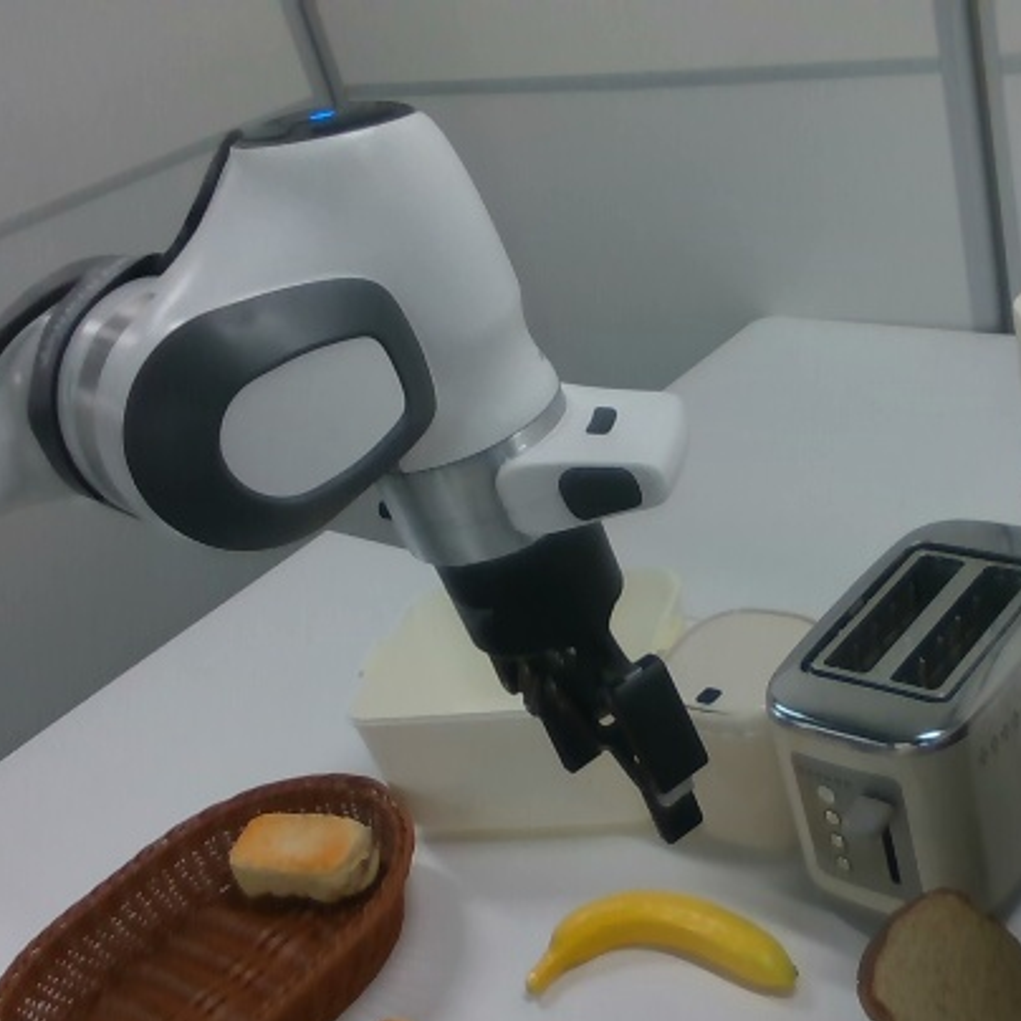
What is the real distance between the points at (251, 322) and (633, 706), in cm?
22.4
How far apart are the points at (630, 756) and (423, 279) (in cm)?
23.3
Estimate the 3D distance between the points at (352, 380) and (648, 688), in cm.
18.8
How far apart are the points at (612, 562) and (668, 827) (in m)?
0.128
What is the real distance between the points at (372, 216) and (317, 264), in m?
0.027
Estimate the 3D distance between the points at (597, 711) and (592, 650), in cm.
3.5
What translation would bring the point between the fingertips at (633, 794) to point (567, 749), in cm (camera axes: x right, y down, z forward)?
-3.5, -2.0, 2.3
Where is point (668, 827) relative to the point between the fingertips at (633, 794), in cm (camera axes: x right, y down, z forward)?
1.9, 0.9, -4.7
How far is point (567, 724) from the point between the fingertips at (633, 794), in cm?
5.1
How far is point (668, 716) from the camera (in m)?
0.662
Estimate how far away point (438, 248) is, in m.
0.570
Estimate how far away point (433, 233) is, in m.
0.568
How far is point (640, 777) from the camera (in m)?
0.685
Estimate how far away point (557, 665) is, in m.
0.694
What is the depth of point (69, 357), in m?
0.566
